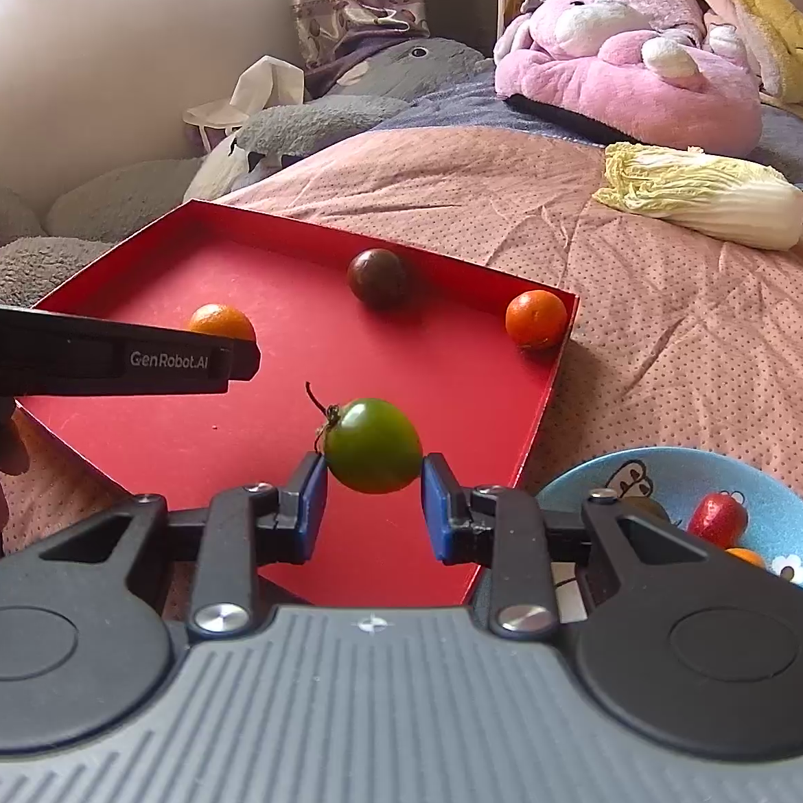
<question>If a flashlight at the red fruit at x=720, y=520 were aimed straight at the dark brown fruit at x=377, y=272, which way across the photo would its beam point, right or left?</question>
<answer>Left</answer>
<question>If the image's left-right axis were reversed, which side of the red fruit at x=720, y=520 would the dark brown fruit at x=377, y=272 be on: left or right?</question>
<answer>Right</answer>
<question>Suppose a depth sensor read the green tomato at x=369, y=443 as exactly as far away as the dark brown fruit at x=377, y=272, and the reading for the dark brown fruit at x=377, y=272 was accurate. Was the reading for the green tomato at x=369, y=443 too low or too high?</question>
<answer>Too high</answer>
<question>Would it be a mistake to say the red fruit at x=720, y=520 is farther from the camera than the small orange at x=537, y=316?</question>
<answer>Yes</answer>
<question>Picture a shutter sliding up over the image from the bottom. Which gets covered first: the dark brown fruit at x=377, y=272 or the green tomato at x=369, y=443?</question>
<answer>The green tomato</answer>
<question>If the green tomato at x=369, y=443 is tapped gently on its left side as the camera sees it, so it shifts a bit, are the small orange at x=537, y=316 and the green tomato at x=369, y=443 further apart or closer together afterwards?</question>
<answer>Closer together</answer>
